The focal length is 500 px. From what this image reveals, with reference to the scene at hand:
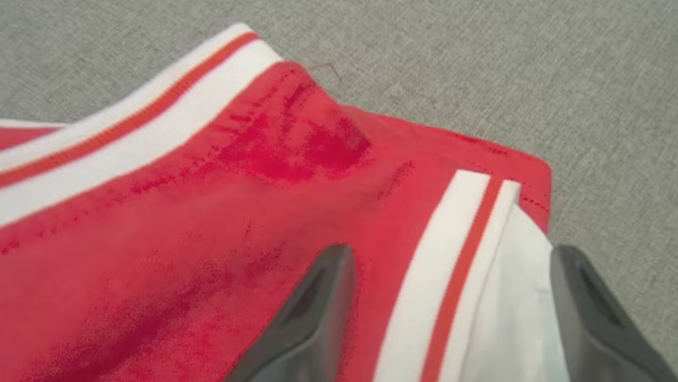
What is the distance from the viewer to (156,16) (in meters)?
0.22

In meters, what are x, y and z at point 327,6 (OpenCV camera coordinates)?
(-0.004, -0.074, 0.213)

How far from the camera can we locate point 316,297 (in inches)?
3.66

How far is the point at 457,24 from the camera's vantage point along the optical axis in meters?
0.21

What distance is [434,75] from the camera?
194 millimetres

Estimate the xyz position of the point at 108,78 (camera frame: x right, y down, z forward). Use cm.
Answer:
(-8.2, -4.0, 20.1)

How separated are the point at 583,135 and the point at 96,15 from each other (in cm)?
19.4

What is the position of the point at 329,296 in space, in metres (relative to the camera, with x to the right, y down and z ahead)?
(-0.002, 0.020, 0.093)

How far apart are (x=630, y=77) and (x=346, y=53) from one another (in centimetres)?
11.4

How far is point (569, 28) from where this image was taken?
20.4cm

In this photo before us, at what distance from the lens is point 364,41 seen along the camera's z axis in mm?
203

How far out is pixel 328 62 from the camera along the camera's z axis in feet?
0.65

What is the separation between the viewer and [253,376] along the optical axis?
0.08 meters

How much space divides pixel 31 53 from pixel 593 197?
0.21 metres

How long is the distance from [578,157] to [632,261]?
0.04 meters

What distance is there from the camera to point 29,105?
19.8cm
